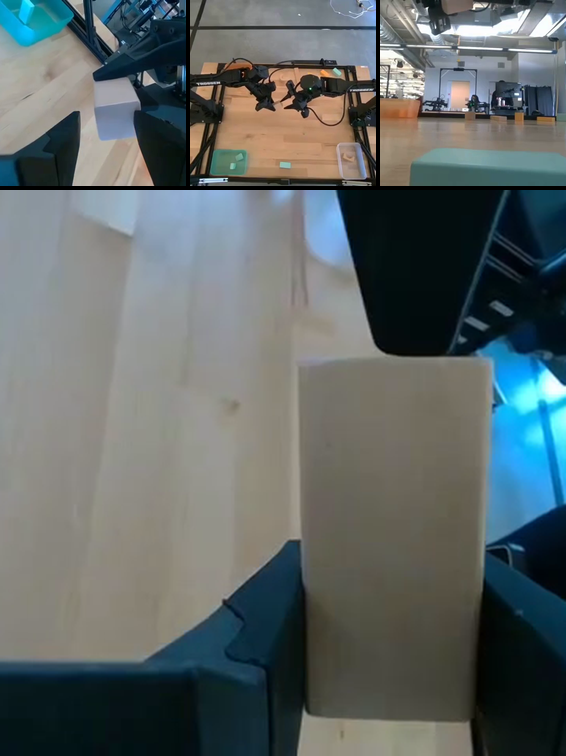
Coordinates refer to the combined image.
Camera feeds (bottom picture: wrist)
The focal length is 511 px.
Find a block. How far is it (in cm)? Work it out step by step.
Location: (394, 489)
Opposite edges: (389, 720), (396, 357)
Apparent span = sqrt((396 - 389)**2 + (720 - 357)**2) = 363 px
Real span ~ 6.4 cm
Distance from the camera = focal length * real span / apparent span = 511 * 6.4 / 363 = 9.0 cm
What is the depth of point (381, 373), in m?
0.083
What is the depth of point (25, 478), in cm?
29.7
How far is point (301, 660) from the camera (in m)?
0.084
